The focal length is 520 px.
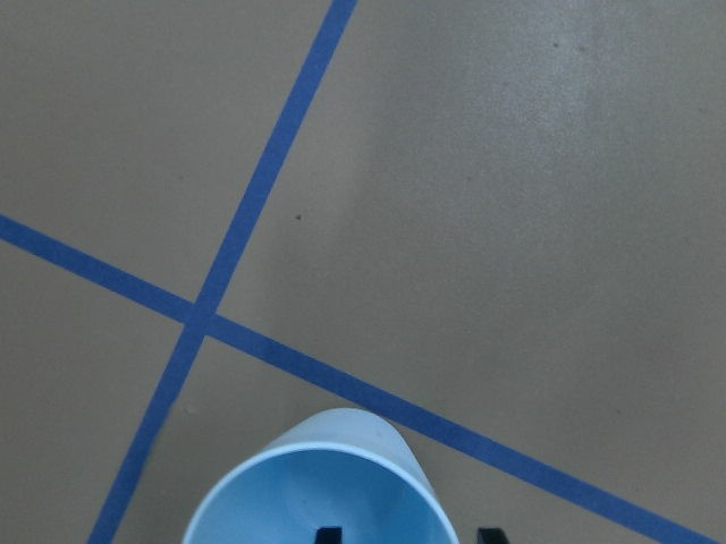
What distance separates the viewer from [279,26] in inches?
8.76

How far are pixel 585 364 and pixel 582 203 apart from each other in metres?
0.066

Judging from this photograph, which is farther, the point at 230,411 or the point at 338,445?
the point at 230,411

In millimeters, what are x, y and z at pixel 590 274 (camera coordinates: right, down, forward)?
(93, 2, 213)

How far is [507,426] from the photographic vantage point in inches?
8.43

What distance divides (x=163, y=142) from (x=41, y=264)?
0.247 feet

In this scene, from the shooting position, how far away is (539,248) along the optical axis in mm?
215

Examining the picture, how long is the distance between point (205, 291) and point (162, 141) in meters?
0.067

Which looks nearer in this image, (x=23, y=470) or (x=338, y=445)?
(x=338, y=445)

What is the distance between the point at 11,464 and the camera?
0.225 meters

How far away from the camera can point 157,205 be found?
224mm

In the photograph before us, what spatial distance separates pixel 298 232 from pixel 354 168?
1.41 inches

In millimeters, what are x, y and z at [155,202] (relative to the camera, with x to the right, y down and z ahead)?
(-89, -29, 224)

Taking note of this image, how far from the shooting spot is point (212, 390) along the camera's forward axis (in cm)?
22.1

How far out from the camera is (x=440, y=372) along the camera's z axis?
21.6cm

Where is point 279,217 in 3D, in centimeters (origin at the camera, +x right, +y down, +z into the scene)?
(-3.5, -2.2, 22.1)

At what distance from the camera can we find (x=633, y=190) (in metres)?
0.213

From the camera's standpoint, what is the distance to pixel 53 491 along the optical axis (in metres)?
0.224

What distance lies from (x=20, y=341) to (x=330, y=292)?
0.137 meters

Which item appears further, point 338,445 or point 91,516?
point 91,516

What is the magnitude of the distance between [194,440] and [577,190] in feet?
0.625
